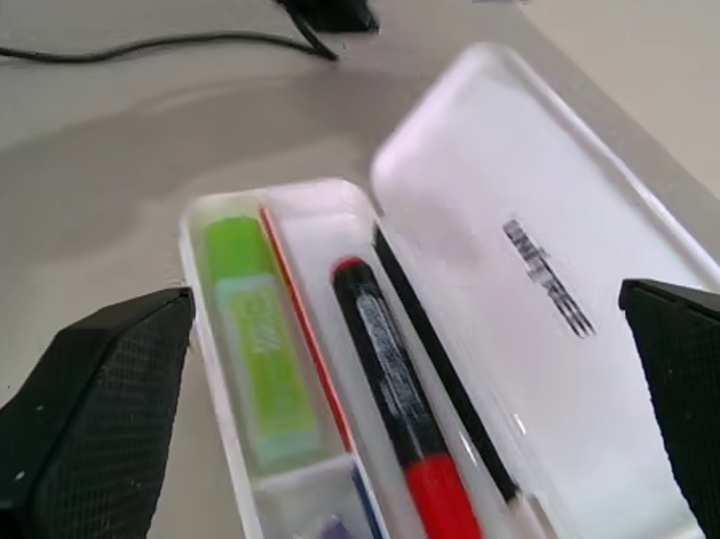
Camera-to-point at (448, 239) range in inches? No need to be exact. Spell it out. Answer: Eleven inches.
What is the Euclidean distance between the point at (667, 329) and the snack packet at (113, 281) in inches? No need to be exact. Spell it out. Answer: Not found.
Now determine: the point at (127, 48) or the point at (576, 538), which is farther from the camera? Answer: The point at (127, 48).
Depth estimate for the highlighter, please. Give it in inches. No need to be exact. Spell it out. Answer: Nine inches.
Find a marker and give the pixel. Answer: (401, 390)
